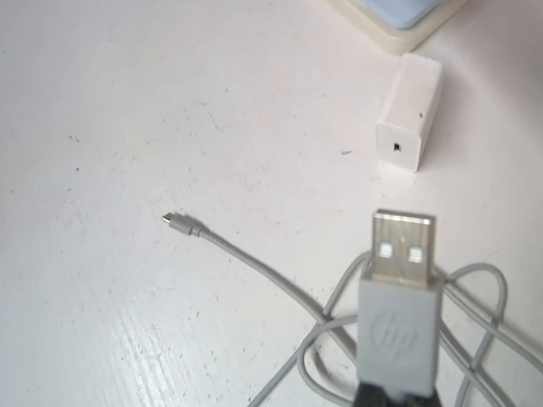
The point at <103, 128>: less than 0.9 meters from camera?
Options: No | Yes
Yes
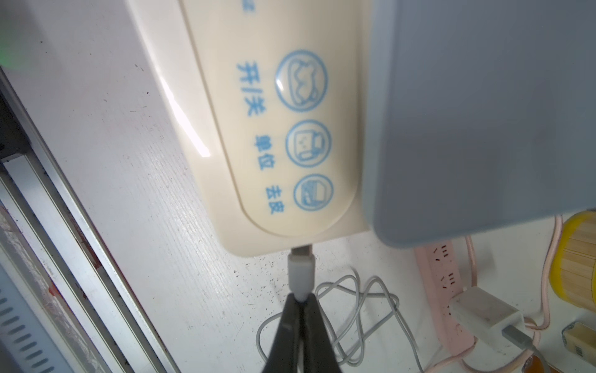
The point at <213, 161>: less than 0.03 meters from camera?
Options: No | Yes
No
